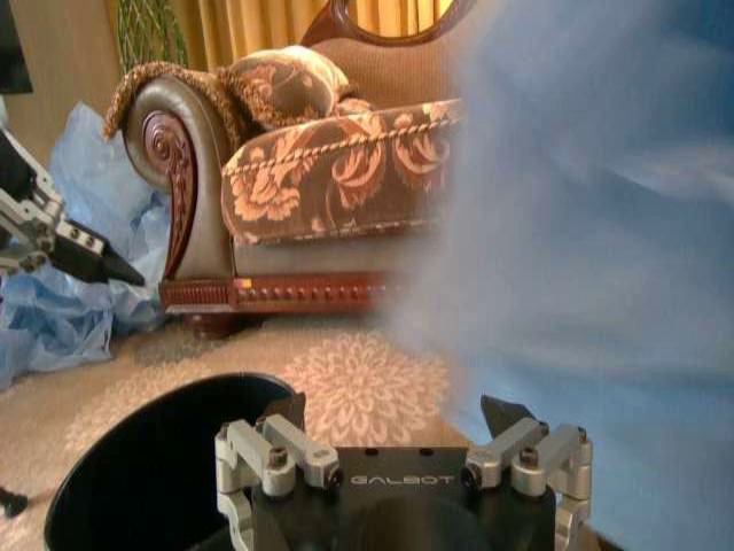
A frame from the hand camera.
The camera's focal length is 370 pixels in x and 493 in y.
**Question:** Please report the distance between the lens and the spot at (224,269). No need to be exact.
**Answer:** About 110 cm

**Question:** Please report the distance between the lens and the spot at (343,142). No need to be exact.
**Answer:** About 90 cm

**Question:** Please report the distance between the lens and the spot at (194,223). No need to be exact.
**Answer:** About 108 cm

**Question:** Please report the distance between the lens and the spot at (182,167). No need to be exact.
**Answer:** About 104 cm

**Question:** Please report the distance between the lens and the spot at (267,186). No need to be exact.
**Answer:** About 94 cm

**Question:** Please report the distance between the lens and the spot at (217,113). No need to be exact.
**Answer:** About 103 cm

